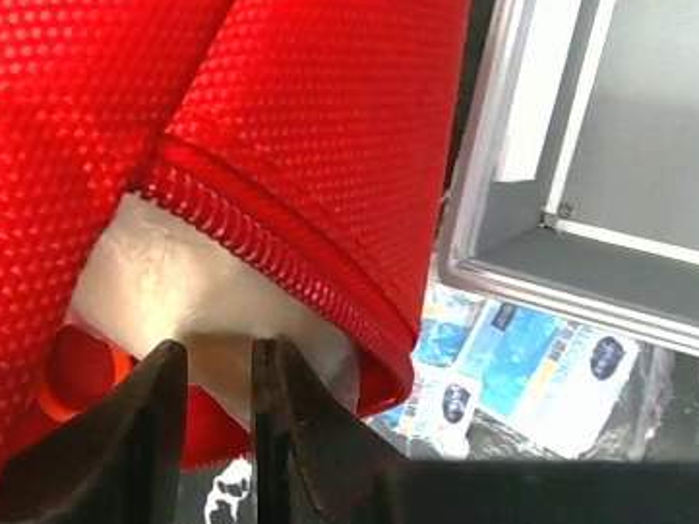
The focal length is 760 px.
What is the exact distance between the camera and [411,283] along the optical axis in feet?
0.43

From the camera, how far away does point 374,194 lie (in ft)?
0.39

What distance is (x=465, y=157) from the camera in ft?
0.52

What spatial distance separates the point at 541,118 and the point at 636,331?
4.6 cm

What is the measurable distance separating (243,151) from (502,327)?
0.626 ft

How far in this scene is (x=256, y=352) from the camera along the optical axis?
5.16 inches

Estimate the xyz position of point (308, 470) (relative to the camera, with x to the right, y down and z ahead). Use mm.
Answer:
(-4, 22, 80)

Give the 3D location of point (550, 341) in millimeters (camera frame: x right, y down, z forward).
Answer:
(67, 27, 267)

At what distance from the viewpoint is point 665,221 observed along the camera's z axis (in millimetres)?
252

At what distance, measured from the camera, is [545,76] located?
15.7 centimetres

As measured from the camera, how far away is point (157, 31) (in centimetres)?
8.9

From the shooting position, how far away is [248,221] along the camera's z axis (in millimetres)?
100

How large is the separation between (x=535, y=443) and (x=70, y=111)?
22.9 centimetres

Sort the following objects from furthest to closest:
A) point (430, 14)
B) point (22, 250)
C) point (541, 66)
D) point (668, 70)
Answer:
point (668, 70)
point (541, 66)
point (430, 14)
point (22, 250)

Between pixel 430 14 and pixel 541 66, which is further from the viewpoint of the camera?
pixel 541 66

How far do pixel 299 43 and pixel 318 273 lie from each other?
3.2 cm

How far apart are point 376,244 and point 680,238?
16.4cm

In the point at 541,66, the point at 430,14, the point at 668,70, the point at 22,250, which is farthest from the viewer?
the point at 668,70

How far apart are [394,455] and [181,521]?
0.929 ft

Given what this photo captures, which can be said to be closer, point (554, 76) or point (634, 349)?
point (554, 76)

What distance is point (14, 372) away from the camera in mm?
77

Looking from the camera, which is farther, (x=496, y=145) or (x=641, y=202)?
(x=641, y=202)

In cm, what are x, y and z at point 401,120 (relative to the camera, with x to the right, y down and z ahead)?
(0.8, -2.3, 12.4)
